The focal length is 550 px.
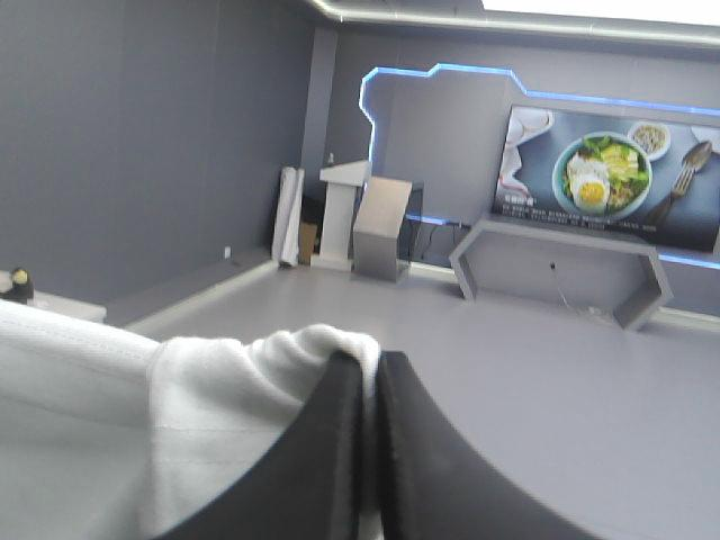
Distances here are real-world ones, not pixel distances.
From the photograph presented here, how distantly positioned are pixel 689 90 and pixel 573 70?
92.4 centimetres

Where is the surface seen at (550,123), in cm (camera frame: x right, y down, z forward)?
(170.9, -107.6, 497.7)

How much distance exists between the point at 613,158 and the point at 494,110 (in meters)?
1.11

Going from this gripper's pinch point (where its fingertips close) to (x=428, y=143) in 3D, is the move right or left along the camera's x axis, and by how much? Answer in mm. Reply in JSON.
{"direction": "right", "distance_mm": 663}

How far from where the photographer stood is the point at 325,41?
17.568ft

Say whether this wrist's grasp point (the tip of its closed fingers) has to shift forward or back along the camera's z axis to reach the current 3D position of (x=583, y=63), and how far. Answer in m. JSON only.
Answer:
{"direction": "forward", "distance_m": 4.695}

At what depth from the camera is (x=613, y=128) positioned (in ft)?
15.92

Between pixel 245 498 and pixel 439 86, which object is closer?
pixel 245 498

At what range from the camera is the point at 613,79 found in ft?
15.62

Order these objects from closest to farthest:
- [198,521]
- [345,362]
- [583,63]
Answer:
[198,521]
[345,362]
[583,63]

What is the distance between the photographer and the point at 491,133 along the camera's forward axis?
5.16 meters

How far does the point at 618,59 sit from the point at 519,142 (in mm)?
1025

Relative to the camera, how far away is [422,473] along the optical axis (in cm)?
7.4

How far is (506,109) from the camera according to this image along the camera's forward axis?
16.690 ft

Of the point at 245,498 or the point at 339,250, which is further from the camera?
the point at 339,250

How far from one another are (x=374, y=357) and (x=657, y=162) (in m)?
5.40

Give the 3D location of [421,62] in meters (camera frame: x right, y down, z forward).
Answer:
(0.584, -1.695, 5.204)

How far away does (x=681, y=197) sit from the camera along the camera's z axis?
15.802 feet

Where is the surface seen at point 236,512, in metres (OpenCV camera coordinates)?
(-0.014, 0.031, 0.065)

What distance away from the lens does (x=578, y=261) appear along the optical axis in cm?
481.2

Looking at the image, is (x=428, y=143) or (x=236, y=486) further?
(x=428, y=143)

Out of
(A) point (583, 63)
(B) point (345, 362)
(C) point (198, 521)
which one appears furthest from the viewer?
(A) point (583, 63)

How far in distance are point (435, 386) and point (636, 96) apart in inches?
127.63

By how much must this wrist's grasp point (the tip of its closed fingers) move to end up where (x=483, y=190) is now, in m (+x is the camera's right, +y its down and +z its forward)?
(1.176, -0.537, 5.142)

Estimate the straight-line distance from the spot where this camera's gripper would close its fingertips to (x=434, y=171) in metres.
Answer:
5.33

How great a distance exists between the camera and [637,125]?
480.5 cm
